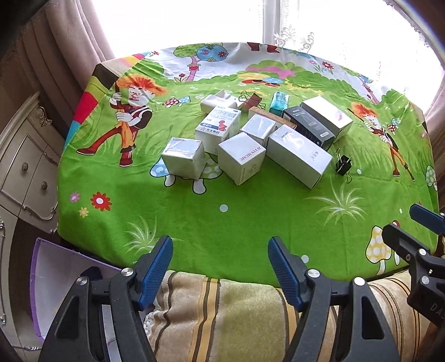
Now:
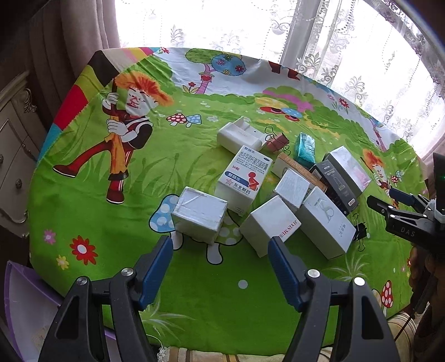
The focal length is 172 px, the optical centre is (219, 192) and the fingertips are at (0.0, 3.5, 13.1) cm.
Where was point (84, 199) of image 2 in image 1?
[101, 167]
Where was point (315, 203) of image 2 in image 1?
[282, 136]
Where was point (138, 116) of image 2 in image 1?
[140, 106]
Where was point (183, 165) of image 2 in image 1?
[176, 131]
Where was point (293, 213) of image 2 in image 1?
[259, 143]
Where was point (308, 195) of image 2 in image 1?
[274, 131]
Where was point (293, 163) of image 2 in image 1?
[262, 112]
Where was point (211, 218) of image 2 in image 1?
[188, 152]
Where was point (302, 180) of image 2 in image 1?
[268, 120]
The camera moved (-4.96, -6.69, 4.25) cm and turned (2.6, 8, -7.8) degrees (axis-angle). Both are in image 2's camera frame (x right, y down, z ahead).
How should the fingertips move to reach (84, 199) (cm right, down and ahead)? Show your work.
Match in image 1: (101, 167)
Lens distortion: too large to triangulate
Estimated depth ≈ 16.2 cm
Right of the camera ≈ -16.6 cm
Down from the camera ≈ 0.9 cm
From the fingertips = (right, down, depth) − fingertips = (-16.6, 0.9, 16.2) − (0.0, 3.5, 13.1) = (-16.6, -2.6, 3.1) cm
Between the fingers? no
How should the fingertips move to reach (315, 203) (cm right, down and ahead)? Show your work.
Match in image 1: (282, 136)
Lens distortion: too large to triangulate
Estimated depth ≈ 17.5 cm
Right of the camera ≈ 11.1 cm
Down from the camera ≈ 1.3 cm
From the fingertips = (right, down, depth) − fingertips = (11.1, 1.3, 17.5) − (0.0, 3.5, 13.1) = (11.1, -2.2, 4.4) cm
Between the fingers? no
